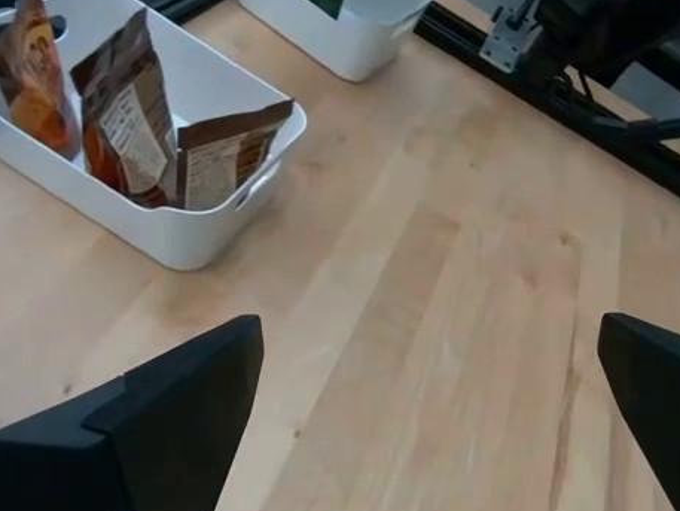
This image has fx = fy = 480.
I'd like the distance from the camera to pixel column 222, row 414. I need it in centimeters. Estimated at 9.0 centimeters.
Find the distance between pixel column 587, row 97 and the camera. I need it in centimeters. That's 66.4 centimeters.
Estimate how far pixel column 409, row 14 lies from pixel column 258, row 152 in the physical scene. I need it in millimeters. The distance is about 305 millimeters.
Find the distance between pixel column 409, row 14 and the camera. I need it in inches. I'd say 20.7 inches.
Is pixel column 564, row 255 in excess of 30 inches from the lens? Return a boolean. false
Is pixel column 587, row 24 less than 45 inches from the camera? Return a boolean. true
